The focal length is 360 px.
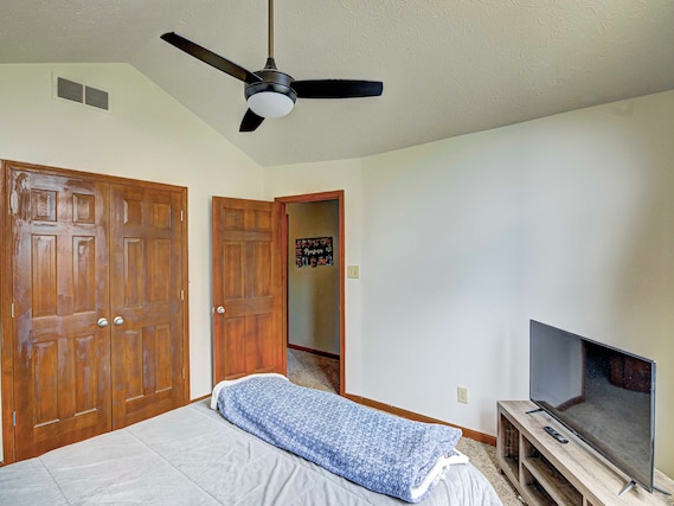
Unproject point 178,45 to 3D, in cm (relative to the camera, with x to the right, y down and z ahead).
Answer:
(-63, -83, 142)

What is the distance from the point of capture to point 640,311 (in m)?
2.07

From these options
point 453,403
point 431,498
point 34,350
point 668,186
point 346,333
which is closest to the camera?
point 431,498

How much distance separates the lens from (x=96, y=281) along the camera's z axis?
263 cm

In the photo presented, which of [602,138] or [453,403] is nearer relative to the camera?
[602,138]

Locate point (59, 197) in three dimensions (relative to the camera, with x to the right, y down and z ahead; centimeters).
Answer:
(-192, -39, 245)

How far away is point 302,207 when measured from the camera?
16.7ft

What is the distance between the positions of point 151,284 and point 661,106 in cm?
361

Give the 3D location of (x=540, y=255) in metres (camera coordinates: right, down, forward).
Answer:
(1.36, 0.02, 2.42)

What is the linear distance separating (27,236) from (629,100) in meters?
3.79

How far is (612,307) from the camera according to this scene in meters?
2.16

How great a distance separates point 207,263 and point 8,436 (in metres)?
1.78

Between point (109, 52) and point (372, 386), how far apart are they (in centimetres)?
336

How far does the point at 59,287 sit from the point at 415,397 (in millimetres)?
2809

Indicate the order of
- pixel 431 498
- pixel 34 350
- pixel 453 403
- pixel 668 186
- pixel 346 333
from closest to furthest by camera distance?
1. pixel 431 498
2. pixel 668 186
3. pixel 34 350
4. pixel 453 403
5. pixel 346 333

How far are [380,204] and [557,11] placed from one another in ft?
5.81

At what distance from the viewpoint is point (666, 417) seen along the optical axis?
6.51 ft

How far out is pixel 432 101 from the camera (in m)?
2.47

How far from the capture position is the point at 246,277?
3.54 metres

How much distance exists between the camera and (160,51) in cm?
256

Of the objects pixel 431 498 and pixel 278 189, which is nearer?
pixel 431 498

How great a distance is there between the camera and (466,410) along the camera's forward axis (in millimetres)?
2753
